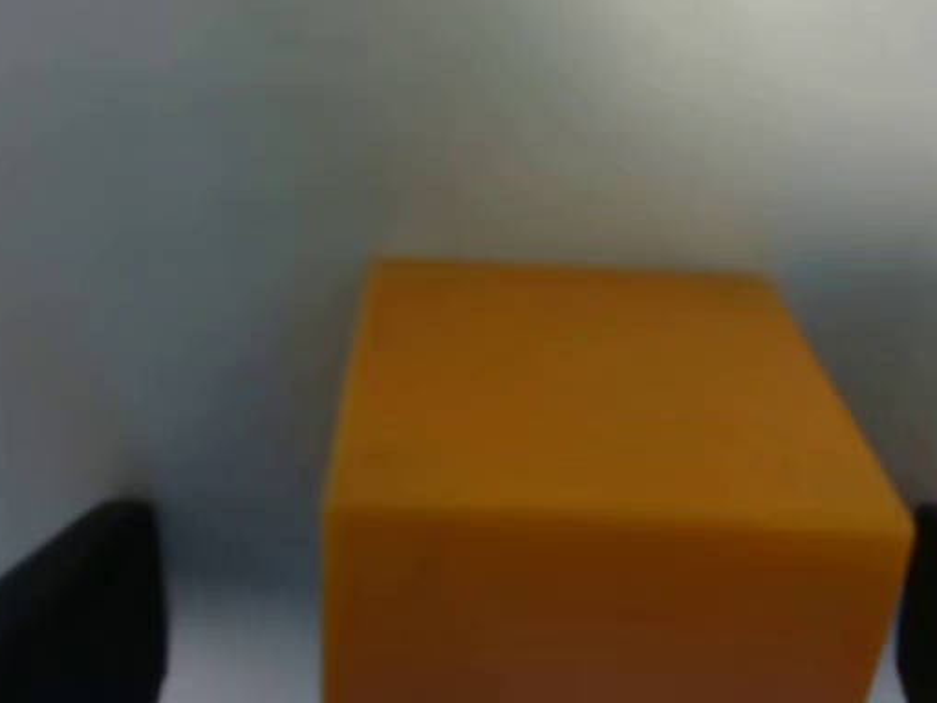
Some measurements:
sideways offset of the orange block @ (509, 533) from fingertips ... 4 mm to the left.
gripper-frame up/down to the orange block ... 22 mm up.
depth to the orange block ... 88 mm.
